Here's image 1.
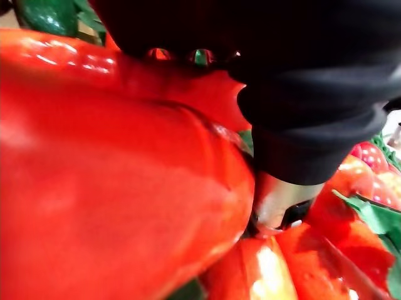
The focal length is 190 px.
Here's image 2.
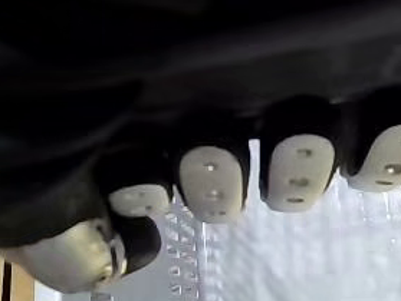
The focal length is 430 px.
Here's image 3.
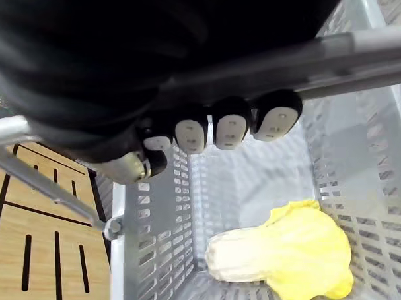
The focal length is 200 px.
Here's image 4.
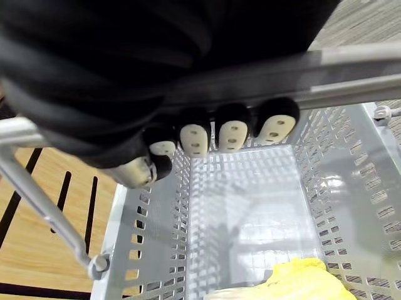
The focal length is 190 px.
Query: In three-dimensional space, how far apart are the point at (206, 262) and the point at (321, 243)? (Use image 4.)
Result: about 18.1 centimeters
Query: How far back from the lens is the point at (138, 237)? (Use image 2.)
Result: about 9.9 centimeters
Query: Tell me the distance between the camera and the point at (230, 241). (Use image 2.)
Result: about 37.3 centimeters
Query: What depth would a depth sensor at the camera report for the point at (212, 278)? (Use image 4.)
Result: about 30.2 centimeters
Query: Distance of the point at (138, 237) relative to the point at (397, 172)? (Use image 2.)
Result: about 5.8 centimeters
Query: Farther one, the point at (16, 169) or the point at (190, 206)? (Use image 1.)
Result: the point at (190, 206)
